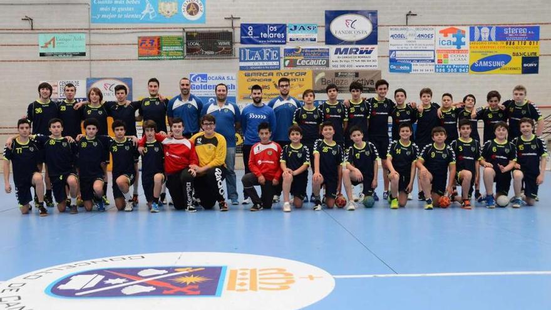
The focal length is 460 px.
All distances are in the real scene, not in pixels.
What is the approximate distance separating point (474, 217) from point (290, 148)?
2.64 meters

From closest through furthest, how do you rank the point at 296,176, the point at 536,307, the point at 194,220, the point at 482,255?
1. the point at 536,307
2. the point at 482,255
3. the point at 194,220
4. the point at 296,176

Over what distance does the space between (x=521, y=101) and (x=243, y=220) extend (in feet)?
16.5

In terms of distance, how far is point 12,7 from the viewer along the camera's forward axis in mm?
13883

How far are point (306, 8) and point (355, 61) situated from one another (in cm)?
219

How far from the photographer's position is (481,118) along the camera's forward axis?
7.75 m

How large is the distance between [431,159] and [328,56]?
25.4 ft

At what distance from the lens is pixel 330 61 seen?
1398cm

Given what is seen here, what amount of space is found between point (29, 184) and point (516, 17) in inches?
537

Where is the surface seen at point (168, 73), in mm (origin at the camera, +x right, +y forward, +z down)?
(-3261, 14031, -2472)

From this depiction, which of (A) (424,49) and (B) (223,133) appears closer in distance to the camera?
(B) (223,133)

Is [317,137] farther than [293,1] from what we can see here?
No

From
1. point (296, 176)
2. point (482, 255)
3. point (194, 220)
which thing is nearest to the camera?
point (482, 255)

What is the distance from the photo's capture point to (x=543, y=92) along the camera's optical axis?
13836 millimetres

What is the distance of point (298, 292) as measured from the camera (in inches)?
114

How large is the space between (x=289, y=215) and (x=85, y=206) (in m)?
2.94

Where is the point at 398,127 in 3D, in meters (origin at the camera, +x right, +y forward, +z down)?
(2.05, 7.68, -0.46)

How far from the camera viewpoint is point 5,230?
5.09 metres

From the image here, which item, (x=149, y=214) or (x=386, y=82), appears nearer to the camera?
(x=149, y=214)

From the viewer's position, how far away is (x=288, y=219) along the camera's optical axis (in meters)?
5.71

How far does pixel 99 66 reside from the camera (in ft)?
46.0

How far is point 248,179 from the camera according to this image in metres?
6.63

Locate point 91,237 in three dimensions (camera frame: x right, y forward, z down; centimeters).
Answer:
(-188, 470, 83)
